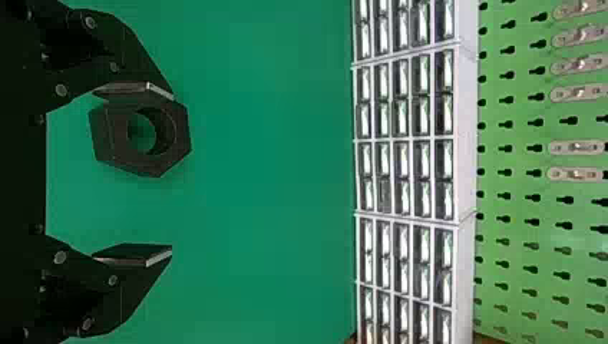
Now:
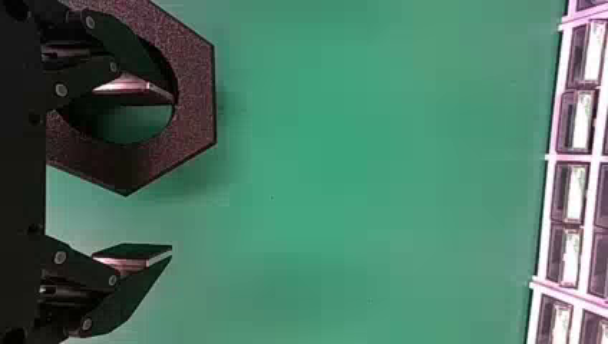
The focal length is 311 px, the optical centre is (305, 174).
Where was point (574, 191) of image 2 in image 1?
[366, 158]
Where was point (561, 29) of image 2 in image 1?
[351, 69]
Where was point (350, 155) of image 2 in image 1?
[246, 150]
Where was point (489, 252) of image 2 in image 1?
[328, 197]
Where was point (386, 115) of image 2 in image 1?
[262, 126]
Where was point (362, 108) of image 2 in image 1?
[249, 123]
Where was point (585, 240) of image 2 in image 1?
[373, 183]
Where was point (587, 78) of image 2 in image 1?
[364, 97]
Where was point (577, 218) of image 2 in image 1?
[369, 172]
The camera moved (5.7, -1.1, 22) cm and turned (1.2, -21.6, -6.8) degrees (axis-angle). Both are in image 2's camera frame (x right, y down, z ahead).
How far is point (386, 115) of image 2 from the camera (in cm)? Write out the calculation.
In image 1: (262, 126)
Lens distortion: small
With the camera's turn undone = (262, 126) rotated by (-1.2, 21.6, 6.8) degrees = (386, 134)
Disparity in y = 134 − 115 = 19 px
Pixels from centre = 134 − 174 = -40 px
Depth = (focal length × move down − pixels from centre × move ahead) / disparity = (311 × (-1.1) − (-40) × 22) / 19 = (-342.1 − (-880)) / 19 = 537.9 / 19 = 28.3 cm
